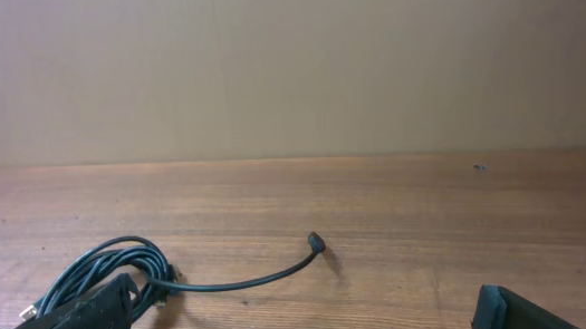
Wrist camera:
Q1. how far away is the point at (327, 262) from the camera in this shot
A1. 382 mm

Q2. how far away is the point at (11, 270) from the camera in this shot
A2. 434 mm

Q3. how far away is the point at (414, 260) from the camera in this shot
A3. 368 mm

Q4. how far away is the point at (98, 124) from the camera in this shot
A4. 680 mm

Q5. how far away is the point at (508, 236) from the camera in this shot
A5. 383 mm

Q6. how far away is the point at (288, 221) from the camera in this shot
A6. 463 mm

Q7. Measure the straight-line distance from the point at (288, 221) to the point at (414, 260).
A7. 164 mm

